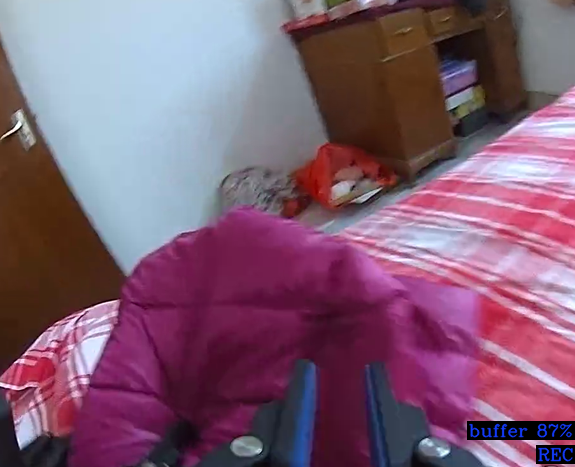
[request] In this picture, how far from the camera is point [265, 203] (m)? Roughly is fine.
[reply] approximately 1.8 m
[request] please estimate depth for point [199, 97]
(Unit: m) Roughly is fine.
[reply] approximately 1.8 m
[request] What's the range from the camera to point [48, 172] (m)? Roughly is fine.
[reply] approximately 1.4 m
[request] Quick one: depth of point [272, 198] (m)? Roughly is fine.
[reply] approximately 1.8 m
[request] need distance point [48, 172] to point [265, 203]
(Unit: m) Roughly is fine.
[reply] approximately 1.0 m
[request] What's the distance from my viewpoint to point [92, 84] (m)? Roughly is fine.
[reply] approximately 1.5 m
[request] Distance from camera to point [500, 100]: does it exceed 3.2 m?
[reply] nope
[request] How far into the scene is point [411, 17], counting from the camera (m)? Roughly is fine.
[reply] approximately 1.5 m
